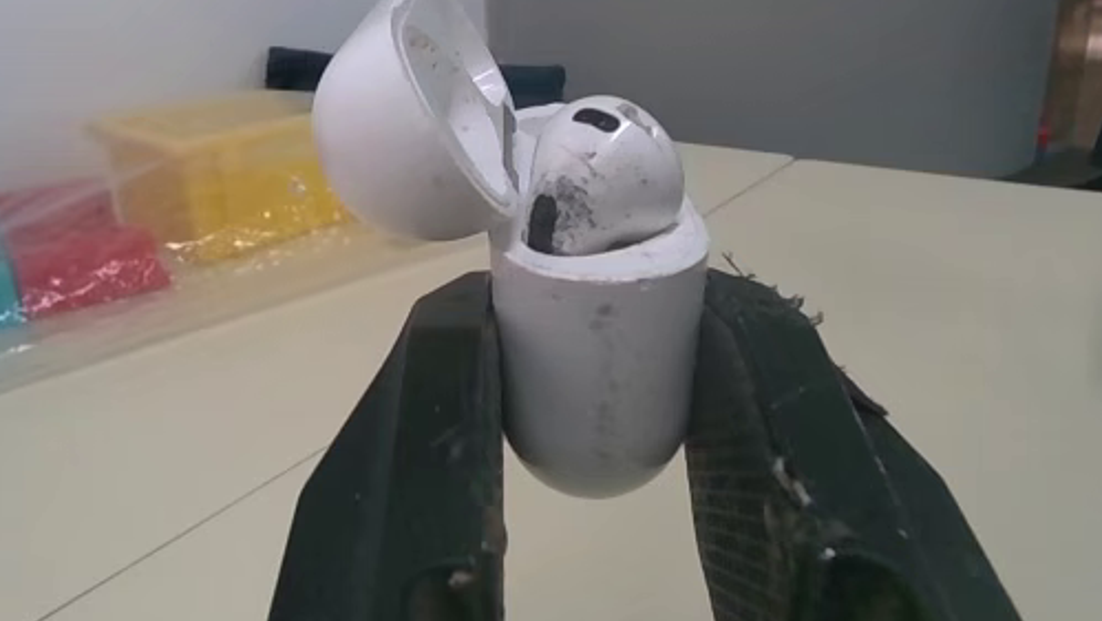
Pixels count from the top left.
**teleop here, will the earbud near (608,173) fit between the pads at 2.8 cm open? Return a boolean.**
True

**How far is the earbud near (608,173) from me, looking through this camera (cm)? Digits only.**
7.5

